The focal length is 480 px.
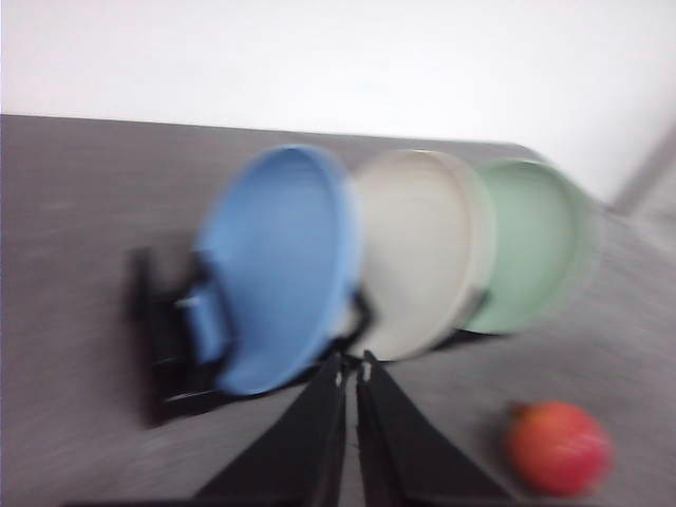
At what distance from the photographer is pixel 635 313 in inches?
28.43

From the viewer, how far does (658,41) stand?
110.6 cm

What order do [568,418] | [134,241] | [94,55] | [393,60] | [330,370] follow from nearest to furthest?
[330,370], [568,418], [134,241], [94,55], [393,60]

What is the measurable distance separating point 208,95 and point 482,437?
592 millimetres

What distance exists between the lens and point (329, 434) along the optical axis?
0.09m

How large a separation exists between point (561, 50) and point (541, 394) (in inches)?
30.43

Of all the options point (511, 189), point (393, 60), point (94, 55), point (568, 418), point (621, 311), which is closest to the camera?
point (568, 418)

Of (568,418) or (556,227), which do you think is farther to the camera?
(556,227)

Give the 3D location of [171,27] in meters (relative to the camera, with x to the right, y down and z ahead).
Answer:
(-0.237, -0.296, 0.635)

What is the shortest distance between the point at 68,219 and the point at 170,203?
0.11m

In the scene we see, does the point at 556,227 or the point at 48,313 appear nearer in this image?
the point at 48,313

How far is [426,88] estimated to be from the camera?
2.977 ft

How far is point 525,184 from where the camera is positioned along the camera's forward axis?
558mm

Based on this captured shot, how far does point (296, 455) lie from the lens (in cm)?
7.9

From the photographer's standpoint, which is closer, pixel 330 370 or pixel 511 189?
pixel 330 370

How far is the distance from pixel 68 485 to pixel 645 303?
785mm

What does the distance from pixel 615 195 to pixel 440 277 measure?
135.1 centimetres

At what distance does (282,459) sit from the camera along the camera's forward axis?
0.253 feet

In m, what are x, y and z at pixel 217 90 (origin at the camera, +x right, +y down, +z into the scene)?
(-0.201, -0.243, 0.719)

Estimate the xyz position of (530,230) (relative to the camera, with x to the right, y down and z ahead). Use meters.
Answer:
(0.203, -0.025, 0.546)

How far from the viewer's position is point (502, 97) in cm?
101.6

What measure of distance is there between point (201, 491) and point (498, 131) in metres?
1.11

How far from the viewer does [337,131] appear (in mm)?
884
